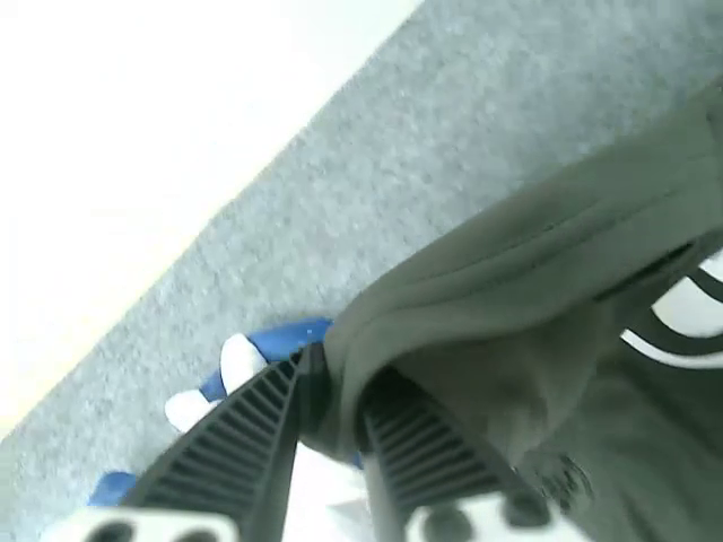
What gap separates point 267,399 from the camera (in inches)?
4.27

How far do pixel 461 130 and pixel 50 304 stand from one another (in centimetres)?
35.0

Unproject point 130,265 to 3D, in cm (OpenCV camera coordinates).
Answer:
(-18.9, -0.5, 42.3)

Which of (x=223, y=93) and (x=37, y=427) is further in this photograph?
(x=37, y=427)

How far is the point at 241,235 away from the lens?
1.293ft

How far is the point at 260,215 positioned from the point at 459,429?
0.32 metres

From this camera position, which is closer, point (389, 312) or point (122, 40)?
point (389, 312)

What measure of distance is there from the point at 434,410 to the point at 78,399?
0.44 m

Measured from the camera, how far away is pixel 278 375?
11.7 centimetres

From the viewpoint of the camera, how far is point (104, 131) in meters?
0.33

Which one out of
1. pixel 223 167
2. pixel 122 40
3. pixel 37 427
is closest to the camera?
pixel 122 40

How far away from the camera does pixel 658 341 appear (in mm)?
232

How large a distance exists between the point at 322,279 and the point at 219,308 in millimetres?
93

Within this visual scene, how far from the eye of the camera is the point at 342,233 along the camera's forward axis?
0.35 meters

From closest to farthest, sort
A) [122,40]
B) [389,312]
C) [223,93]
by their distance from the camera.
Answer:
1. [389,312]
2. [122,40]
3. [223,93]

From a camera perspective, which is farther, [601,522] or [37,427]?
[37,427]

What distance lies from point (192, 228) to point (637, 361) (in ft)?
1.10

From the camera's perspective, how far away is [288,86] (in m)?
0.37

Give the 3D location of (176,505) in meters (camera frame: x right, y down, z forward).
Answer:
(-0.029, 0.037, 0.080)

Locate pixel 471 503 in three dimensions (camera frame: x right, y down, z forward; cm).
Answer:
(1.7, 3.5, 7.8)

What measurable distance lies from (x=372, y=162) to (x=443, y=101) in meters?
0.06

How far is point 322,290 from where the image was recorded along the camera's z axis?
34.8 centimetres

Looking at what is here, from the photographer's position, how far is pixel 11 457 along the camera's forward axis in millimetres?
478
